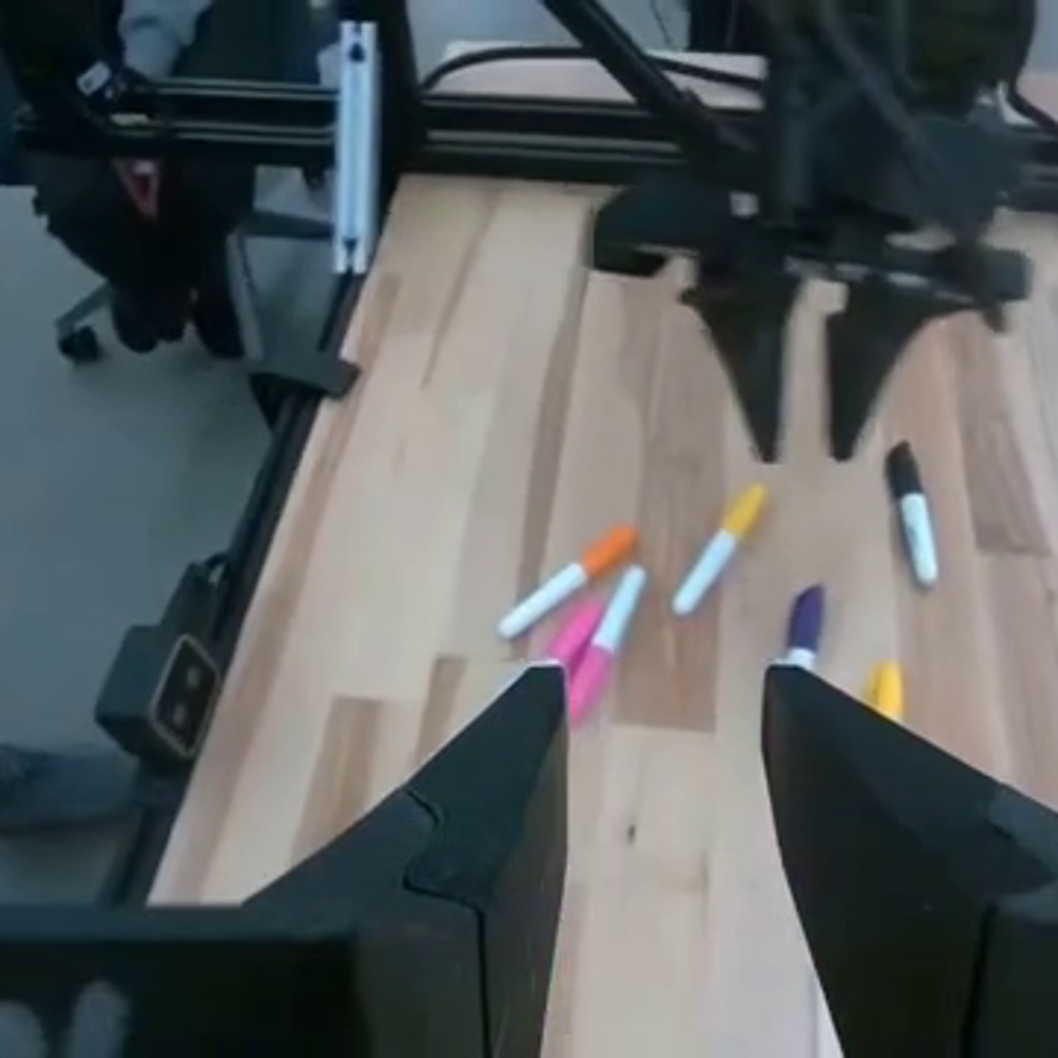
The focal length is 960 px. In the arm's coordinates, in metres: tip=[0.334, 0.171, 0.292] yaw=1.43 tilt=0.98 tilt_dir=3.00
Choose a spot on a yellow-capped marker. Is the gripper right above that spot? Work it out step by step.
Yellow-capped marker: at (750, 504)
Going straight down, the gripper lands at: (595, 1055)
Gap right in the image ≈ 0.082 m
Gap up in the image ≈ 0.255 m
Image right, in the arm's axes = (cos(yaw), sin(yaw)) = (cos(1.43), sin(1.43)) = (0.140, 0.990)
Image up, in the arm's axes = (-sin(yaw), cos(yaw)) = (-0.990, 0.140)
Move = gap right × image right + gap up × image up = 0.082 × (0.140, 0.990) + 0.255 × (-0.990, 0.140) = (-0.241, 0.117) m
New position = tip + move = (0.334, 0.171) + (-0.241, 0.117) = (0.093, 0.288) m
Length of the move = √((-0.241)² + 0.117²) = 0.268 m
Lined up (within 0.02 m)? 0.268 ≥ 0.02, so no
